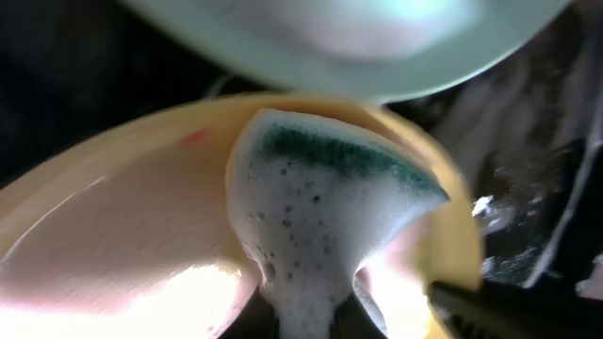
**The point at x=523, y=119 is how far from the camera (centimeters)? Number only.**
14.0

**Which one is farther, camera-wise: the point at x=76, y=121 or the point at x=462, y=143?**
point at x=462, y=143

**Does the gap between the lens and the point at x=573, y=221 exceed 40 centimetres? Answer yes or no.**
no

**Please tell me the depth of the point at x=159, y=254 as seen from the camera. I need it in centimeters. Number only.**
8.2

